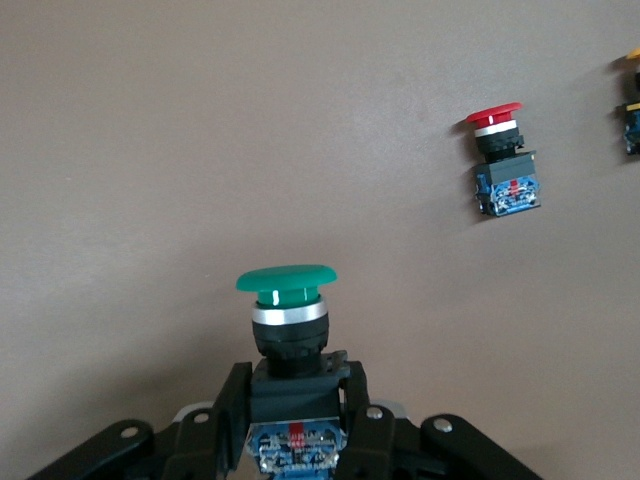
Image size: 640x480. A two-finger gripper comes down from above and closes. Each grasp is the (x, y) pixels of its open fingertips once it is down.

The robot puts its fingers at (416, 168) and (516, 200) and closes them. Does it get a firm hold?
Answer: No

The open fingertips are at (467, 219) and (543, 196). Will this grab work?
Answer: Yes

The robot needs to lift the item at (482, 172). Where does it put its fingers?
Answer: [[458, 189], [523, 130]]

